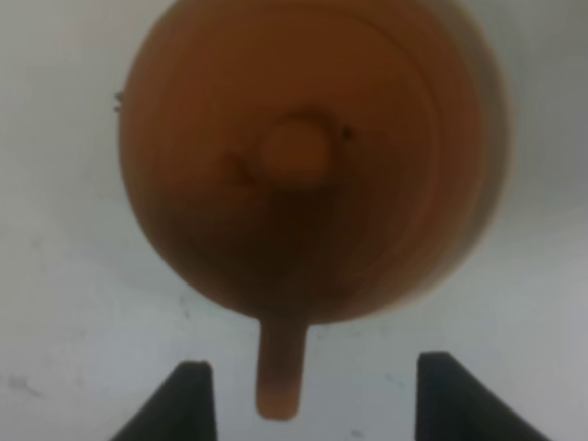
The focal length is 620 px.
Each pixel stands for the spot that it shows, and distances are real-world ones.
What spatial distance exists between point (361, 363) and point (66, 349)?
10.1 cm

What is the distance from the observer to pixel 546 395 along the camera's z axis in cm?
10.2

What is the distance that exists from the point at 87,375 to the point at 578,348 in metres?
0.156

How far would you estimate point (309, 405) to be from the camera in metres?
0.209

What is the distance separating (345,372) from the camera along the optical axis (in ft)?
0.677

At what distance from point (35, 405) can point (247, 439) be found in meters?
0.075

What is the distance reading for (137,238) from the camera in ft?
0.668

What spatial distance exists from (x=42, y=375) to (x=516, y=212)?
0.548ft

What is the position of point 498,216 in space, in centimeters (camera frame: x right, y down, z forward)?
(6.3, -0.1, 19.4)

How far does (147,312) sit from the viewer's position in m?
0.208

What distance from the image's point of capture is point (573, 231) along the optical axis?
0.633ft

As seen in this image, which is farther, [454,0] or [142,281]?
[142,281]

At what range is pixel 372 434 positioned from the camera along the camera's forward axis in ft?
0.686

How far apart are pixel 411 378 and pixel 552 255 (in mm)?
59

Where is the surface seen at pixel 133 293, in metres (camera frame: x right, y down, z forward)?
(-0.054, 0.024, 0.207)

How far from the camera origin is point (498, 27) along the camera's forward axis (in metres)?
0.184

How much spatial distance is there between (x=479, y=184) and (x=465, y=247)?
0.79 inches

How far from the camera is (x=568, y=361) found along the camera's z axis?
0.200 m

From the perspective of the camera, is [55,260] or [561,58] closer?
[561,58]

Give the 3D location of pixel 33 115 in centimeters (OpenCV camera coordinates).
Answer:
(-8.3, -3.3, 19.8)
